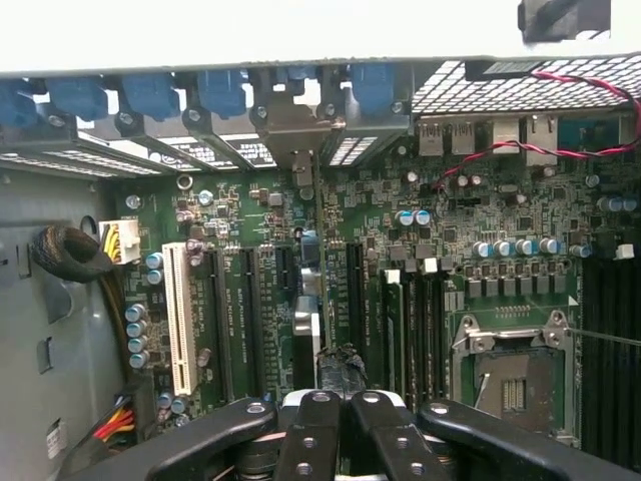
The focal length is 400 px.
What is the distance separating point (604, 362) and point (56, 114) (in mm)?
306

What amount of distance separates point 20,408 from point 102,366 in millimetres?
59

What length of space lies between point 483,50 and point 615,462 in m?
0.29

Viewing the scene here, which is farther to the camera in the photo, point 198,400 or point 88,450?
point 198,400

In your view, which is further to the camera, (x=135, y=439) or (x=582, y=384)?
(x=582, y=384)

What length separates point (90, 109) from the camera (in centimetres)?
11.0

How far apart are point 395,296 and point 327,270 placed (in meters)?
0.04

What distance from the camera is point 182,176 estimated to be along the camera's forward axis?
0.740 ft

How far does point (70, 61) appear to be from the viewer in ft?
0.26

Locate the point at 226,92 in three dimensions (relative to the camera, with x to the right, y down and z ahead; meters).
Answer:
(-0.026, -0.042, 0.108)

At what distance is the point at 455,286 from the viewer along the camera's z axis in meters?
0.24

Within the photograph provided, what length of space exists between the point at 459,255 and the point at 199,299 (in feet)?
0.51

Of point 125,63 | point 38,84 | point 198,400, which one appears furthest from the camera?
point 198,400

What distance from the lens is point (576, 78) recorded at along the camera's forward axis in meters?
0.12

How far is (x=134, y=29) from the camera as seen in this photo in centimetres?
7.7

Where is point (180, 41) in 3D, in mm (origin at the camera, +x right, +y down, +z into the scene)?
(-28, -41, 78)

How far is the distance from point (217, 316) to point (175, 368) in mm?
37

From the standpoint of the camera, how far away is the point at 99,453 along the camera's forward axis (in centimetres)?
18.5

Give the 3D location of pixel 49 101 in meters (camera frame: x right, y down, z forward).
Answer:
(-0.080, -0.042, 0.115)

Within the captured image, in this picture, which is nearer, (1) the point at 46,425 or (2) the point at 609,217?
(1) the point at 46,425

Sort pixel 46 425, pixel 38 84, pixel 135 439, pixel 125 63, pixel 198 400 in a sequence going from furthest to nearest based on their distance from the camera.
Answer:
1. pixel 198 400
2. pixel 135 439
3. pixel 46 425
4. pixel 38 84
5. pixel 125 63

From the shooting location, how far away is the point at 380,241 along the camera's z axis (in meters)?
0.23

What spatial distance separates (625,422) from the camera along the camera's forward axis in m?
0.24
